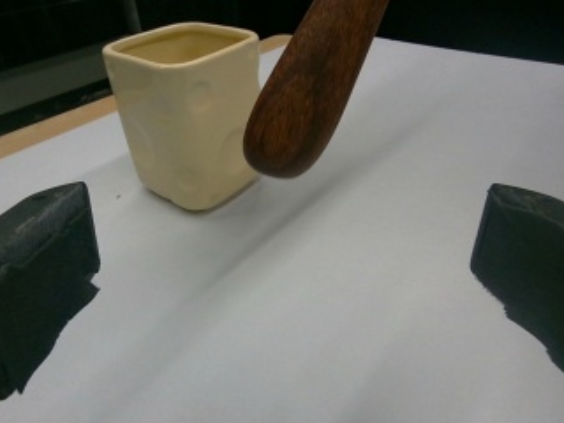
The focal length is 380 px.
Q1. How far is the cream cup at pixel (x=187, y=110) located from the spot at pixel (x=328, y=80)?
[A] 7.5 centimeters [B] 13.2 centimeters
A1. B

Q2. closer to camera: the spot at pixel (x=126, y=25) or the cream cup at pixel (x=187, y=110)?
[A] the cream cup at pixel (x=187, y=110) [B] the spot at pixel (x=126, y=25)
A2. A

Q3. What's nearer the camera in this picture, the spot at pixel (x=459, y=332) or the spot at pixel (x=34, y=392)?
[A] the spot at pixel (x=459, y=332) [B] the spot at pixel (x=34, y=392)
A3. B

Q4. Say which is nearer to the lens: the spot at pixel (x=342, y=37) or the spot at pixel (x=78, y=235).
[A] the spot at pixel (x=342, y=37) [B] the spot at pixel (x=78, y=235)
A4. B

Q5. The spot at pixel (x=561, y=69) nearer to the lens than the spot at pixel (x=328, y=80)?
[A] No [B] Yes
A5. A

